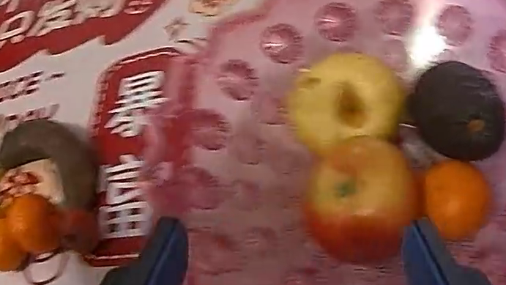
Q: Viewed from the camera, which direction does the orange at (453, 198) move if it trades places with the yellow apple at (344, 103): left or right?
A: left
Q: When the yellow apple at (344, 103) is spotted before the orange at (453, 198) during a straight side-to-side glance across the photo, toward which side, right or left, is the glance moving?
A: right
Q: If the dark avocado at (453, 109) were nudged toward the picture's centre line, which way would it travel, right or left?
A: left
